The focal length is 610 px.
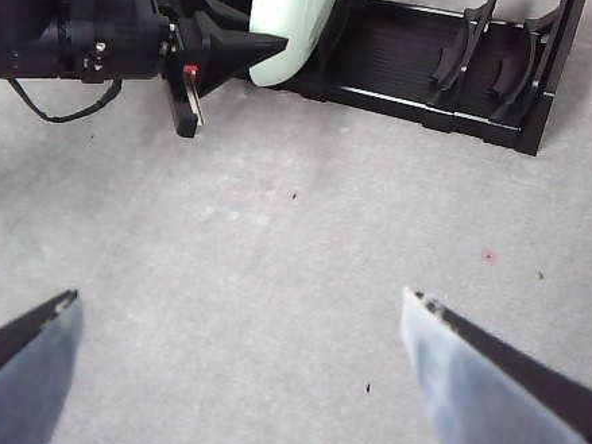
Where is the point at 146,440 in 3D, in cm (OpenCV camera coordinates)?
(-11.0, 16.0, 45.1)

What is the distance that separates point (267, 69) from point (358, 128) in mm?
112

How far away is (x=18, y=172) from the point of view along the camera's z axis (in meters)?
0.573

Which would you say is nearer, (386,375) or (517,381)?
(517,381)

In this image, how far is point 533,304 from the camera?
17.73 inches

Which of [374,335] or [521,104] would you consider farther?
[521,104]

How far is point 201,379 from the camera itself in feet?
1.520

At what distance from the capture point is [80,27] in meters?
0.357

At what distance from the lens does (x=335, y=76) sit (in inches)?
21.59

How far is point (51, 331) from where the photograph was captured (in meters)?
0.107

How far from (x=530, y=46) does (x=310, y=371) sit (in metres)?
0.317

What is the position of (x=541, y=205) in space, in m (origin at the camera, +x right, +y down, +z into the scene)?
(0.187, -0.013, 0.481)

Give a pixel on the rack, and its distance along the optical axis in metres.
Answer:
(447, 54), 0.533 metres

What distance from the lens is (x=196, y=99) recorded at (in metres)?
0.389

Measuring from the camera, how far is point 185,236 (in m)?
0.517

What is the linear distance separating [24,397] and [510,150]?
468mm

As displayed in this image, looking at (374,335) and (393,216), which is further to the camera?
(393,216)

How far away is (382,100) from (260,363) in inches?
9.50
